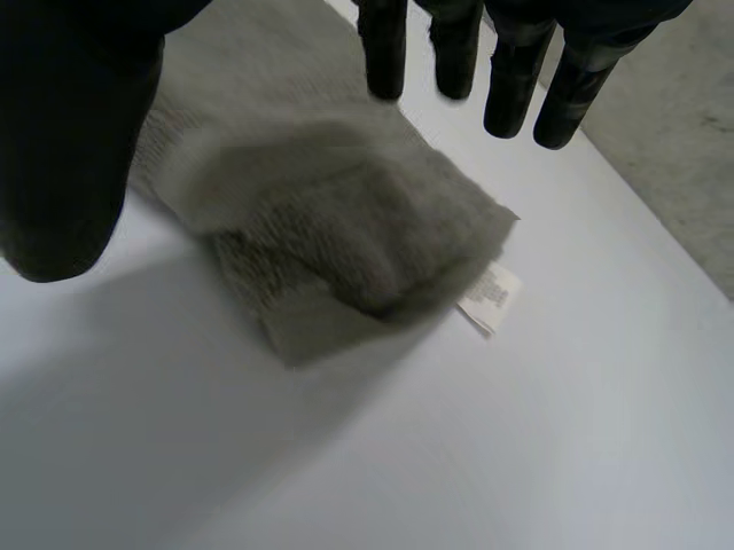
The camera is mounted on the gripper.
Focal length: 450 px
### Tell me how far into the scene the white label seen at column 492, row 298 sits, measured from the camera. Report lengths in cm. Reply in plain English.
From the lens, the white label seen at column 492, row 298 is about 31.7 centimeters away.

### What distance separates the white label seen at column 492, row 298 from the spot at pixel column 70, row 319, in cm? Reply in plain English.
The distance of the white label seen at column 492, row 298 from the spot at pixel column 70, row 319 is about 24.9 centimeters.

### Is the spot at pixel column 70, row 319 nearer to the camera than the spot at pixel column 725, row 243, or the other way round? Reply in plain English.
From the camera's viewpoint, the closer of the spot at pixel column 725, row 243 and the spot at pixel column 70, row 319 is the spot at pixel column 70, row 319.

